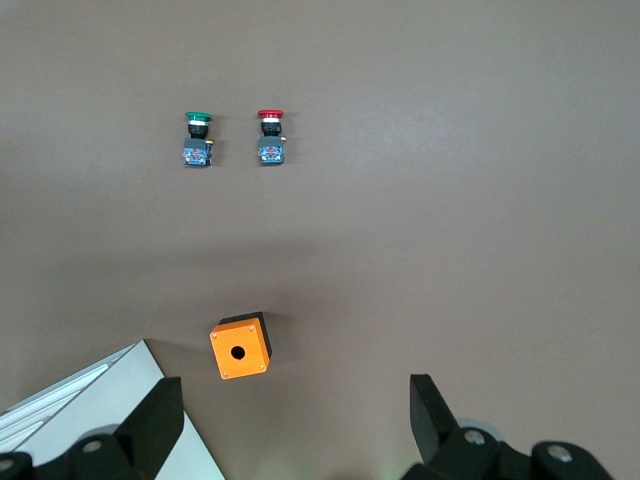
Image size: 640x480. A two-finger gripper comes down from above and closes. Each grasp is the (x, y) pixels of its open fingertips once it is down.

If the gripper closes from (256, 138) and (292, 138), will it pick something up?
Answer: Yes

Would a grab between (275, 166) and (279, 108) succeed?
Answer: Yes

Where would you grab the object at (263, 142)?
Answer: [[256, 136], [292, 138]]

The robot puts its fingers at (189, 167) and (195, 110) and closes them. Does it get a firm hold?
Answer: Yes

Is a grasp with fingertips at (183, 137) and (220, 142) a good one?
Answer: Yes

